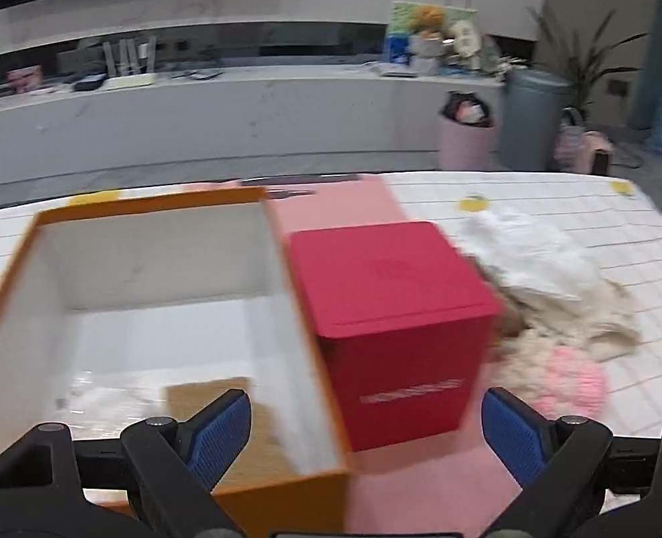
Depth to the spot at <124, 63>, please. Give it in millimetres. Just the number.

1662

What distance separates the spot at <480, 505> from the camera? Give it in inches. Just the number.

11.3

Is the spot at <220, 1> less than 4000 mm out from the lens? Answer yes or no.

yes

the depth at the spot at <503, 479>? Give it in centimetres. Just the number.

30.4

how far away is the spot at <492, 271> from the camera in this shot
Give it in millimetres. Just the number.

426

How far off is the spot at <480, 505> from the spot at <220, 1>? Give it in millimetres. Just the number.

1875

